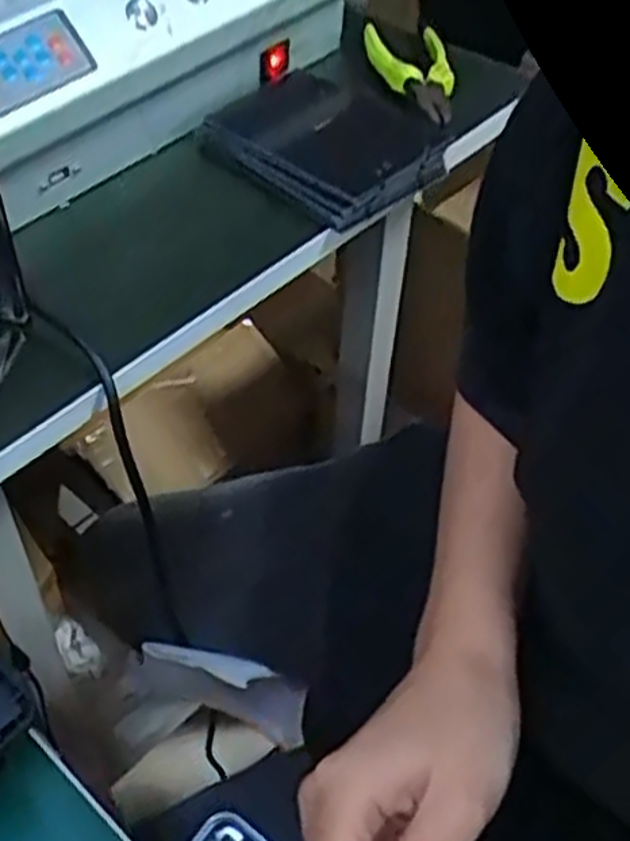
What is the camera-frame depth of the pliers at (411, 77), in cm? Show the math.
Edge pixels: (367, 20), (449, 122)
Real span across the line of sight ≈ 9.6 cm
Apparent span = sqrt((449 - 367)^2 + (122 - 20)^2) = 131 px
Focal length ≈ 910 px
Distance = focal length * real span / apparent span = 910 * 9.6 / 131 = 66.7 cm
